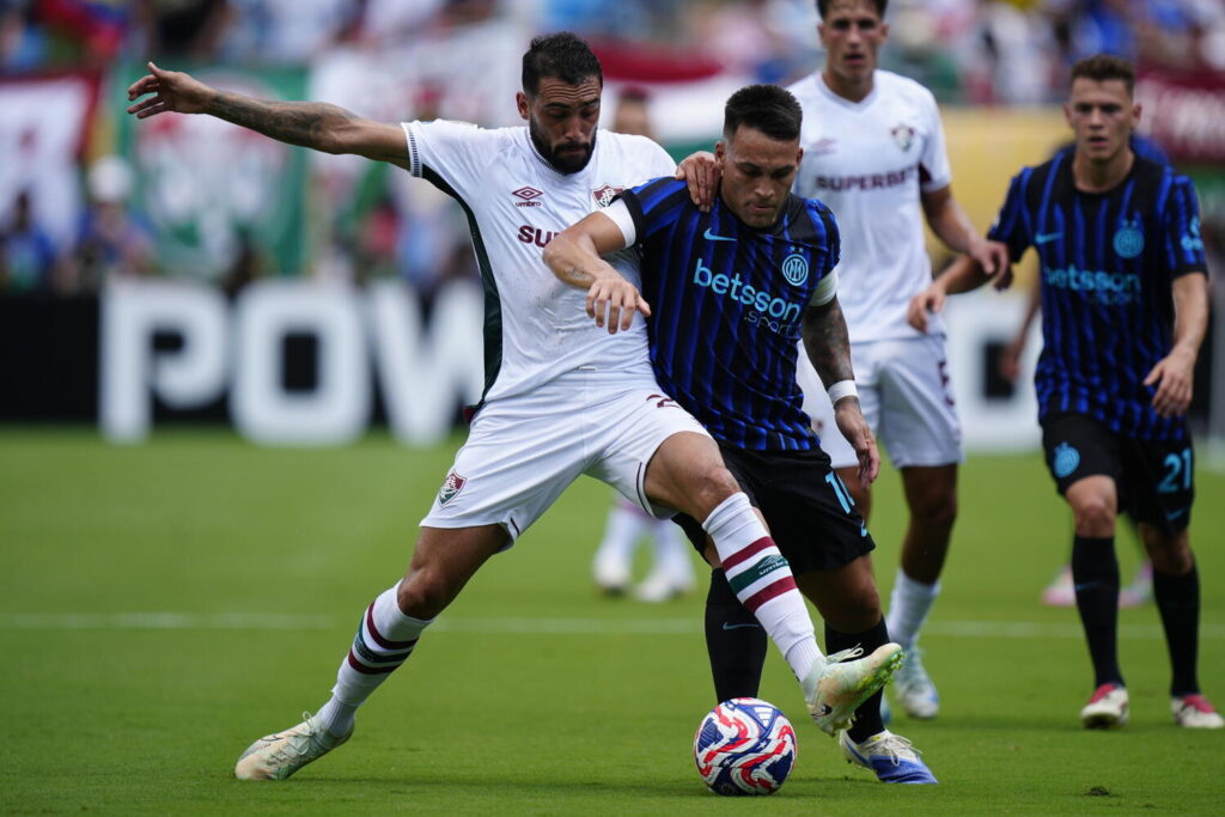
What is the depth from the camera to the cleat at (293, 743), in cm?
3040.0
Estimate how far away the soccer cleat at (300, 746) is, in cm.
3040.0
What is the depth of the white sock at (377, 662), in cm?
3030.0
